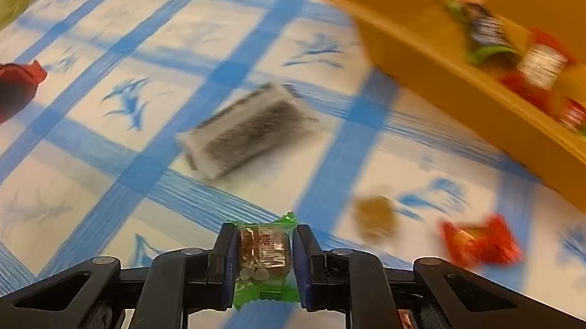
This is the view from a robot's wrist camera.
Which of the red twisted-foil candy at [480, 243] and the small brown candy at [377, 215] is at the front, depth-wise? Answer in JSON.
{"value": "red twisted-foil candy"}
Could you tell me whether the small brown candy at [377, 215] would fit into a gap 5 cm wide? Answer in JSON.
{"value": true}
